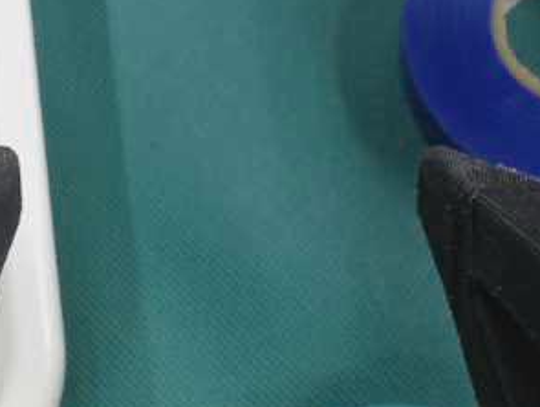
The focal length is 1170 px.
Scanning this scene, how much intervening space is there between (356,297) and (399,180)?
2.8 cm

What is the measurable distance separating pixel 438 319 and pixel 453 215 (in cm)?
11.4

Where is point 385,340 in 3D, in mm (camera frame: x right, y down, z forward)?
(25, 29, 257)

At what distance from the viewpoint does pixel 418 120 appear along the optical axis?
26.4 centimetres

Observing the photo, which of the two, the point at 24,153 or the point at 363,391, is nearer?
the point at 24,153

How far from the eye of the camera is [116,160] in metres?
0.268

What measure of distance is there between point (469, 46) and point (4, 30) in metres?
0.099

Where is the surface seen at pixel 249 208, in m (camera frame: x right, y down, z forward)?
(-0.005, 0.001, 0.264)

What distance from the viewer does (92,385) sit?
0.256 m

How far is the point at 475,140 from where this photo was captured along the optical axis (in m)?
0.248

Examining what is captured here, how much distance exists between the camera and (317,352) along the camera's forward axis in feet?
0.841

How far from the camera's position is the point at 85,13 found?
0.907 feet

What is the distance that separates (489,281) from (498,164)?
116mm

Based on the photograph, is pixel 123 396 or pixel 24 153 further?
pixel 123 396

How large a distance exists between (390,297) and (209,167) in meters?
0.050

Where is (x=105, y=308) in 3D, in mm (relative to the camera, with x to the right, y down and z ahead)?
(-37, 23, 260)

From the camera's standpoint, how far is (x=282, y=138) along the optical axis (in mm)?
268

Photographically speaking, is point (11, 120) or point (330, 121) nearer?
point (11, 120)

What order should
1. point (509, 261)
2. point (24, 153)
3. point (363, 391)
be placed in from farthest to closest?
point (363, 391), point (24, 153), point (509, 261)

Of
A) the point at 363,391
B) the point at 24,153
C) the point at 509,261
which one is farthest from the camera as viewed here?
the point at 363,391

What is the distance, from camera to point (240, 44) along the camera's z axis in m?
0.274

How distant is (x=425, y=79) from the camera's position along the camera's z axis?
251 mm

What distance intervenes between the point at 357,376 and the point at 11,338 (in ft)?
0.252
